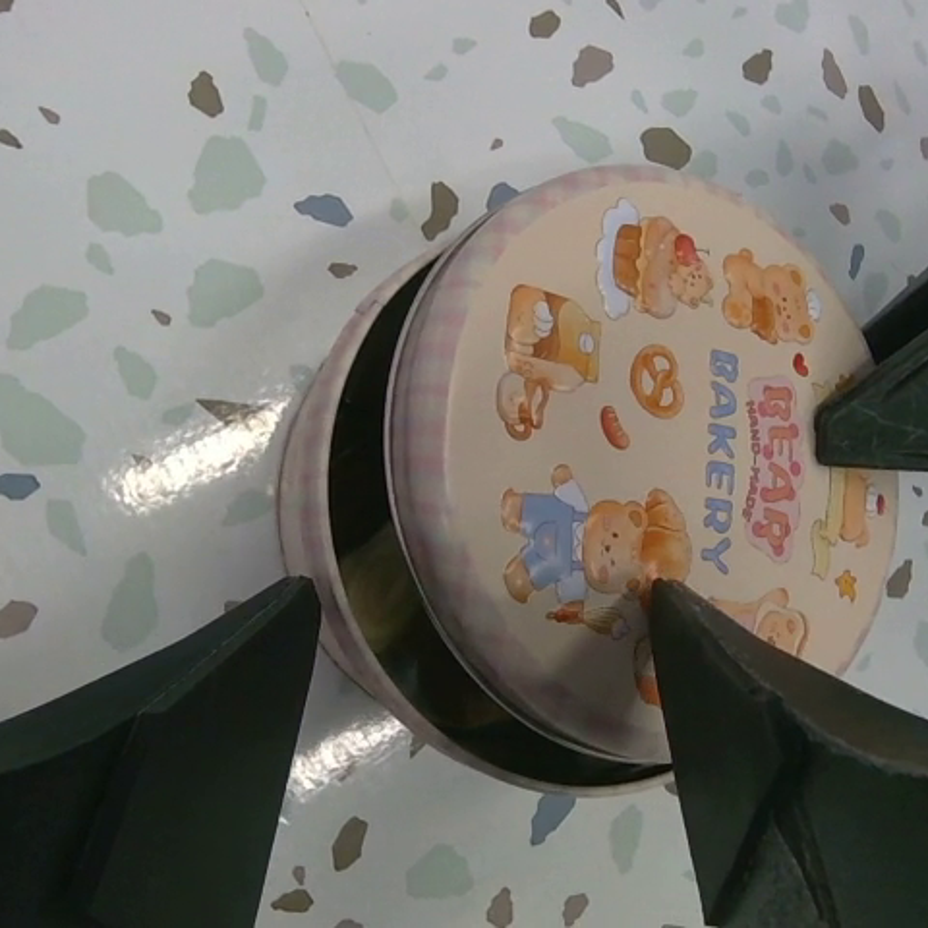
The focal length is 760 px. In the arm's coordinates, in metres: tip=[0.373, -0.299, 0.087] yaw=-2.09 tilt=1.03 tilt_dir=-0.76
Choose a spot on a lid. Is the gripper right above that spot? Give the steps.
Lid: pixel (623, 352)
Where the gripper would land: (481, 594)
Gap right in the picture ≈ 0.027 m
Gap up in the picture ≈ 0.050 m
Picture right, in the arm's axes = (cos(yaw), sin(yaw)) = (cos(-2.09), sin(-2.09)) = (-0.496, -0.868)
Picture up, in the arm's axes = (-sin(yaw), cos(yaw)) = (0.868, -0.496)
Move = gap right · picture right + gap up · picture up = 0.027 · (-0.496, -0.868) + 0.050 · (0.868, -0.496) = (0.030, -0.048) m
Target = tip + move = (0.373, -0.299) + (0.030, -0.048) = (0.403, -0.347) m
Length of the move = √(0.030² + (-0.048)²) = 0.057 m
Lined up (within 0.02 m)? 0.057 ≥ 0.02, so no
